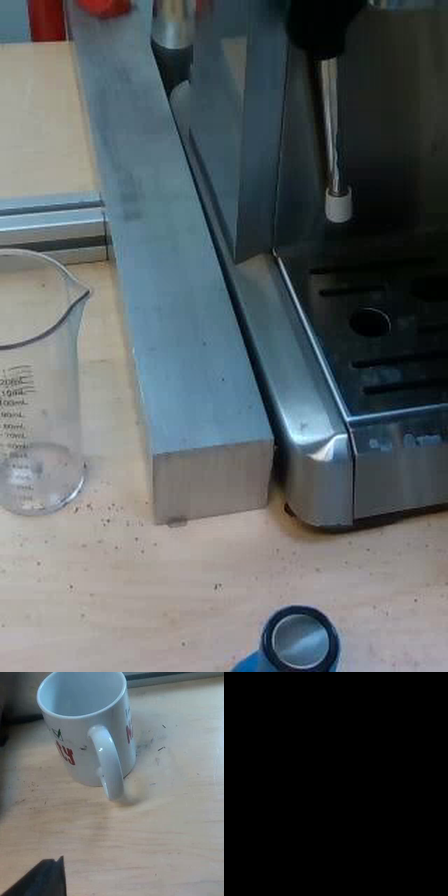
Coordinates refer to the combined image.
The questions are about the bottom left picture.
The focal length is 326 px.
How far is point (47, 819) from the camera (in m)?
0.336
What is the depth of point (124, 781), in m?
0.355
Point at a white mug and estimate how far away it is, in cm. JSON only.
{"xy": [86, 728], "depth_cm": 28.6}
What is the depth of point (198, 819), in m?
0.320
